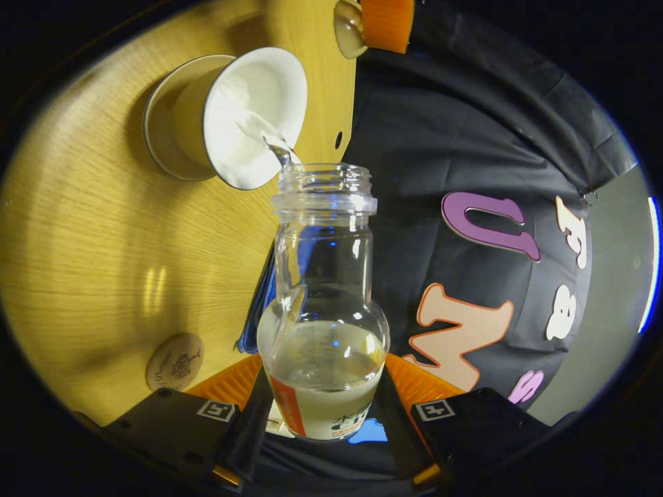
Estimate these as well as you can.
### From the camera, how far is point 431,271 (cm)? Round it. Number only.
56

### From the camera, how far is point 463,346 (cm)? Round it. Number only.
48

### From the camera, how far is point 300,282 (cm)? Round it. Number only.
8

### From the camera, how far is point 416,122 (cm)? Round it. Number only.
72

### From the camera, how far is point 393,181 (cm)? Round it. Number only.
66

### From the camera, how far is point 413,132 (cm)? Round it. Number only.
72

